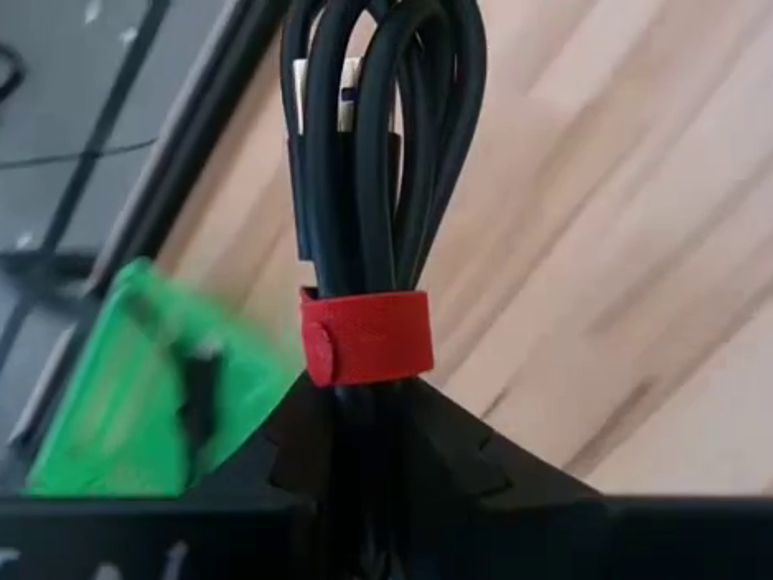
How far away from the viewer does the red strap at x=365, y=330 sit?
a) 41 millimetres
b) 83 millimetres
b

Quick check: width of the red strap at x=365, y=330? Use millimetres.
14 millimetres

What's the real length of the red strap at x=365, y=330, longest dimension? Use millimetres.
21 millimetres

